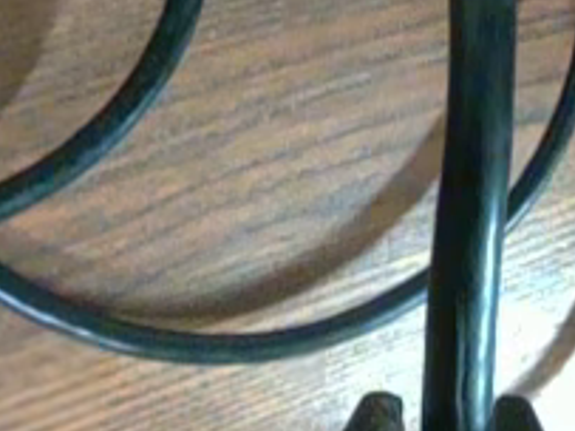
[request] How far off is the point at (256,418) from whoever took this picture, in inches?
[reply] 7.3in
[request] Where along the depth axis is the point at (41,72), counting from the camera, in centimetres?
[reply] 16.4cm
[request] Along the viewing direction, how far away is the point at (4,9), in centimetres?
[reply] 16.1cm
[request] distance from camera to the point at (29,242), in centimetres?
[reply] 16.7cm
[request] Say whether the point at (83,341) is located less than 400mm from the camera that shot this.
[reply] Yes
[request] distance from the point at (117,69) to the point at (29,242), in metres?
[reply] 0.033m
